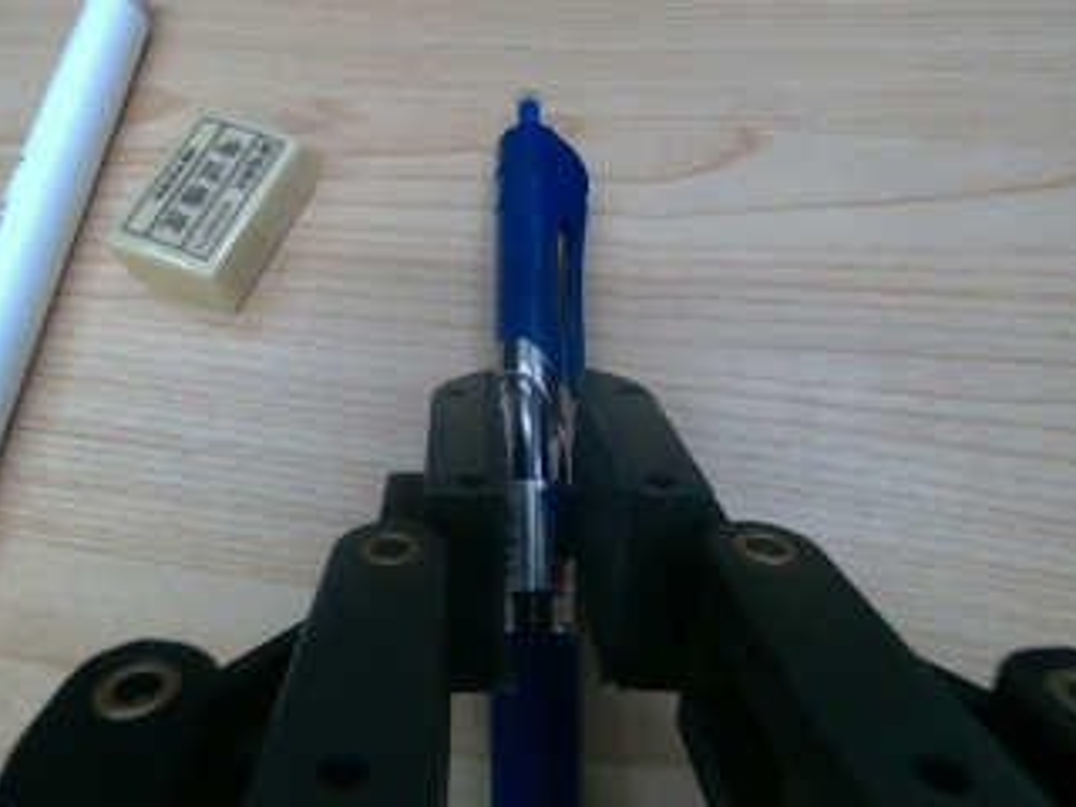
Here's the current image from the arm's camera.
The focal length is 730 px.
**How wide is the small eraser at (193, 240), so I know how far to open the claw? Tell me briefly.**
A gripper closing on the small eraser at (193, 240) needs an opening of about 0.9 in.

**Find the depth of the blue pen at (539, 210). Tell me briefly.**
The blue pen at (539, 210) appears at a camera distance of 4.3 in.

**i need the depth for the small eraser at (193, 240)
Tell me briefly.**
The small eraser at (193, 240) lies at roughly 4.8 in from the camera.

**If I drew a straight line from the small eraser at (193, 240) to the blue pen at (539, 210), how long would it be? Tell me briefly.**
Going straight from the small eraser at (193, 240) to the blue pen at (539, 210) covers 2.3 in.

